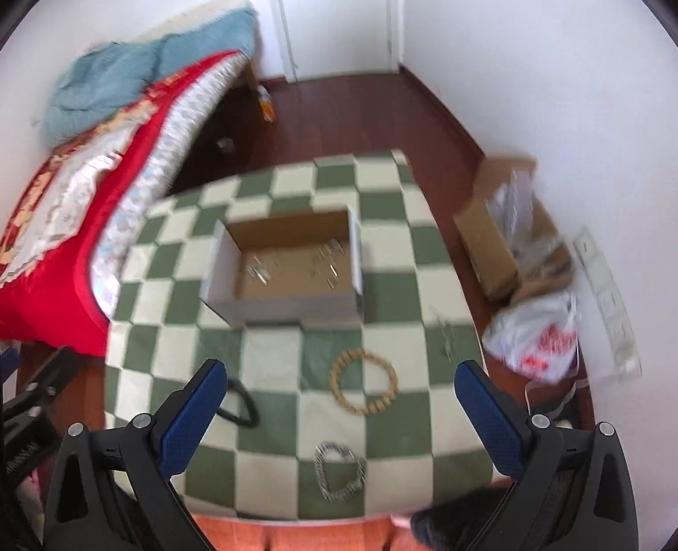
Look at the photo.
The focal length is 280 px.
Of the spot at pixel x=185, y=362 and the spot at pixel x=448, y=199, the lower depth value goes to the spot at pixel x=185, y=362.
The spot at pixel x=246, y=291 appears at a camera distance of 36.8 centimeters.
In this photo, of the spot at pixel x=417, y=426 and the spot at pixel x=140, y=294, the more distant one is the spot at pixel x=140, y=294.
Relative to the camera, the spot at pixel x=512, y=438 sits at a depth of 5.9 centimeters.
